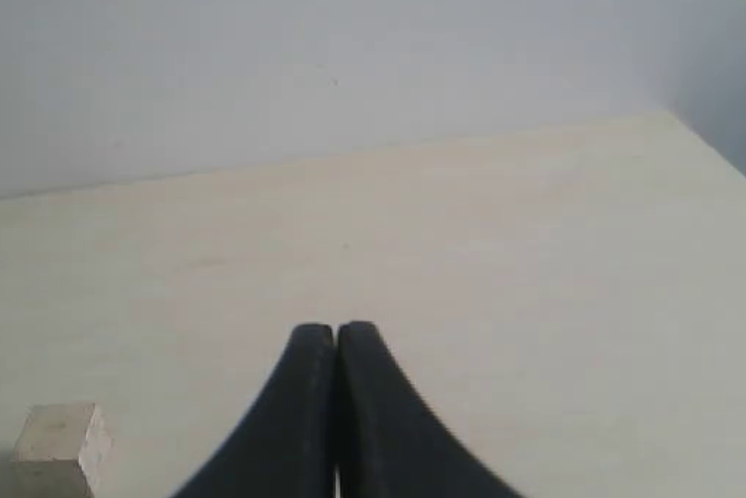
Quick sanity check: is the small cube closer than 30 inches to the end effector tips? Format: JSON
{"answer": true}
